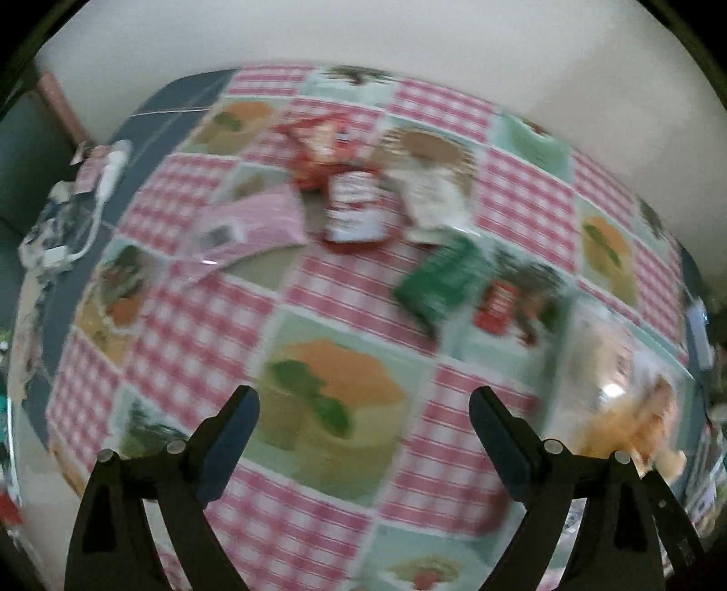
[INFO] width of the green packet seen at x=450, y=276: 0.039 meters
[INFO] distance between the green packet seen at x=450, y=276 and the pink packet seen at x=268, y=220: 0.136 meters
